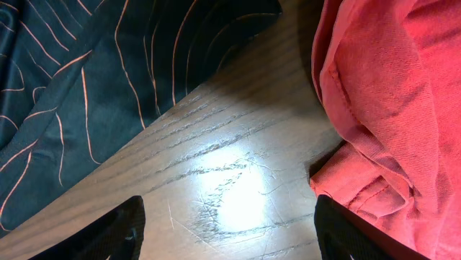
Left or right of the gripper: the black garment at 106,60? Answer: left
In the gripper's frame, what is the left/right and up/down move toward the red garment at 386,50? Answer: right: 7.3 cm, up: 5.9 cm
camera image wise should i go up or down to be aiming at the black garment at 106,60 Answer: up
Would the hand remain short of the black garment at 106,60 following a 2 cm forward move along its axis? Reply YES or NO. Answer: YES
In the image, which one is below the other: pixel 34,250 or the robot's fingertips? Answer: pixel 34,250
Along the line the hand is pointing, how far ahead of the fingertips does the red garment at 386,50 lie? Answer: 4.2 cm
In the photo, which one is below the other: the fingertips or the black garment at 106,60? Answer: the fingertips
